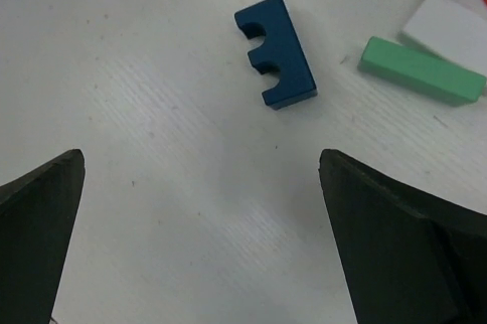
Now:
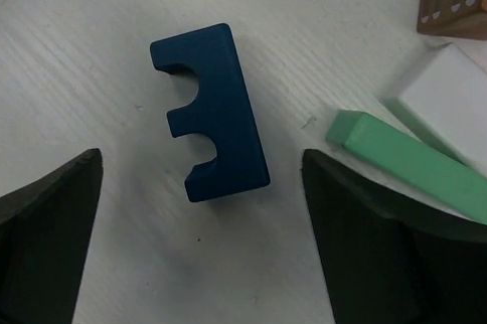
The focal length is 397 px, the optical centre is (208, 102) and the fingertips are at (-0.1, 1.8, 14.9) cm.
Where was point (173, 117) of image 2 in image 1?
[251, 54]
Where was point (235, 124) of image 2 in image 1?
[290, 53]
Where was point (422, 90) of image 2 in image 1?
[419, 23]
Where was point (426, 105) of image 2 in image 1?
[423, 33]
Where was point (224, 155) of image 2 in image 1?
[285, 73]
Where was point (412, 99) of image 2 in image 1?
[411, 30]
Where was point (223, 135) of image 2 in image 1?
[284, 61]
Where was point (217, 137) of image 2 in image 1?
[280, 62]
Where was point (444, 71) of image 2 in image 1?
[434, 10]
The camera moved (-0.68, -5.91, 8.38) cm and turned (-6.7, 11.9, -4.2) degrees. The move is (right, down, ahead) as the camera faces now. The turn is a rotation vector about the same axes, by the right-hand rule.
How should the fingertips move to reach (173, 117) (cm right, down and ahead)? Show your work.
Same point in image 1: (251, 54)
Lens distortion: small
Corrected for the turn = (251, 54) rotated by (6.7, -11.9, 4.2) degrees = (173, 6)
Parallax in y = 6 - 117 = -111 px
Pixels from centre = 6 - 102 = -96 px
Depth = (focal length · move down - pixels from centre · move ahead) / parallax = (397 · (-5.91) - (-96) · 8.38) / (-111) = (-2346.27 - (-804.48)) / (-111) = -1541.79 / (-111) = 13.9 cm
Right of the camera = (x - centre x) · depth / focal length = (173 - 208) · 13.9 / 397 = -1.2 cm
Down from the camera = (y - centre y) · depth / focal length = (117 - 102) · 13.9 / 397 = 0.5 cm
Offset = (right, down, depth) - fingertips = (-1.2, 0.5, 13.9) - (-0.1, 1.8, 14.9) = (-1.1, -1.3, -1.0) cm
Between the fingers? maybe
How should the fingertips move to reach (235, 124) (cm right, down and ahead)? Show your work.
Same point in image 1: (290, 53)
Lens distortion: small
Corrected for the turn = (290, 53) rotated by (6.7, -11.9, 4.2) degrees = (212, 10)
Parallax in y = 10 - 124 = -114 px
Pixels from centre = 10 - 102 = -92 px
Depth = (focal length · move down - pixels from centre · move ahead) / parallax = (397 · (-5.91) - (-92) · 8.38) / (-114) = (-2346.27 - (-770.96)) / (-114) = -1575.31 / (-114) = 13.8 cm
Right of the camera = (x - centre x) · depth / focal length = (235 - 208) · 13.8 / 397 = 0.9 cm
Down from the camera = (y - centre y) · depth / focal length = (124 - 102) · 13.8 / 397 = 0.8 cm
Offset = (right, down, depth) - fingertips = (0.9, 0.8, 13.8) - (-0.1, 1.8, 14.9) = (1.0, -1.0, -1.1) cm
Between the fingers? maybe
